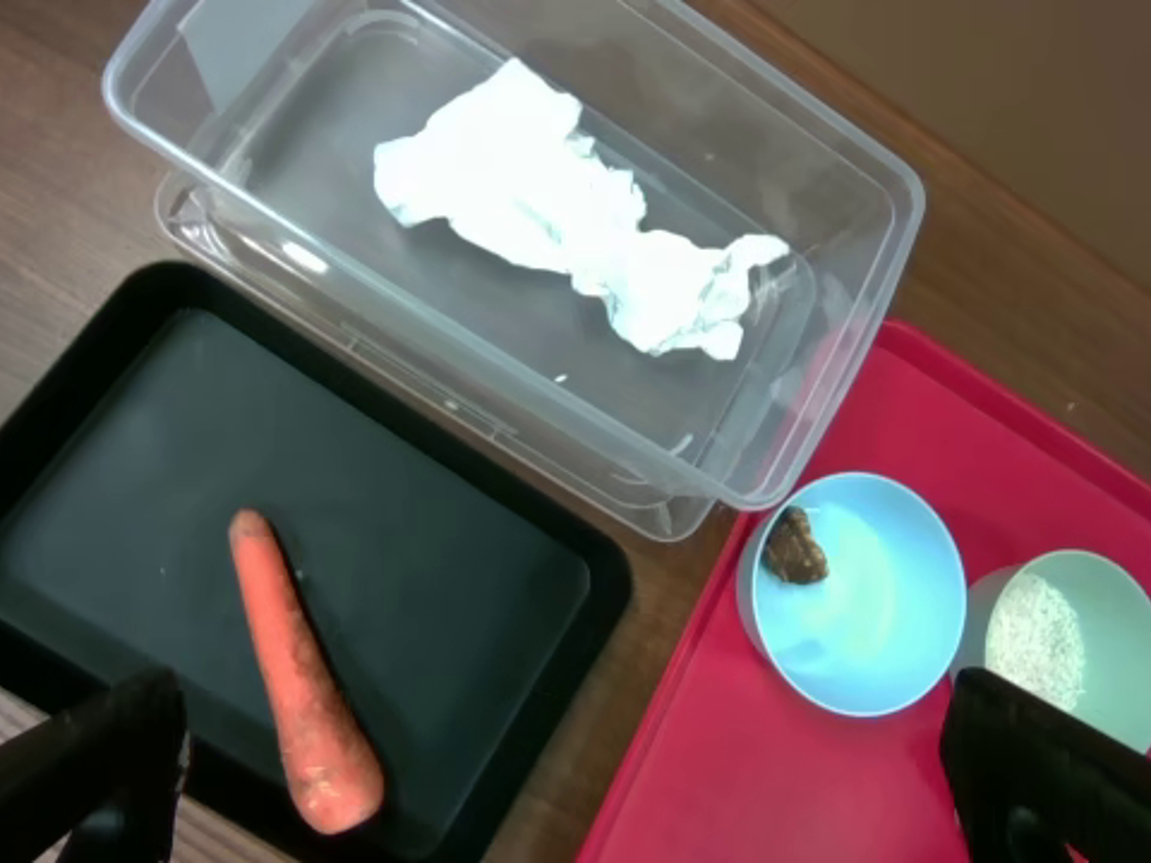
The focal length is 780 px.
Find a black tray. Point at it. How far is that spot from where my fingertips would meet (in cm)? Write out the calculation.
Where the fingertips would meet: pixel (565, 709), depth ≈ 9.5 cm
Black tray: pixel (44, 518), depth ≈ 35.2 cm
Forward = object depth − fingertip depth = 35.2 − 9.5 = 25.7 cm
Right of the fingertips ≈ -24.1 cm
Down from the fingertips ≈ 0.5 cm
Distance = √(forward² + right² + down²) = √(25.7² + (-24.1)² + 0.5²) = 35.2 cm
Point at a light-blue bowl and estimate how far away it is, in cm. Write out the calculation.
Pixel: (874, 636)
Opposite edges: (780, 674), (939, 515)
Apparent size = √((939 − 780)² + (674 − 515)²) = 225 px
True size ≈ 11.9 cm
Distance from the camera = focal length × true size ÷ apparent size = 780 × 11.9 ÷ 225 = 41.3 cm
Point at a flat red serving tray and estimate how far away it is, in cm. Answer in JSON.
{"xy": [715, 744], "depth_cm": 40.6}
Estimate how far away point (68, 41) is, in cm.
38.8
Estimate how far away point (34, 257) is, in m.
0.369
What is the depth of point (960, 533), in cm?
45.9
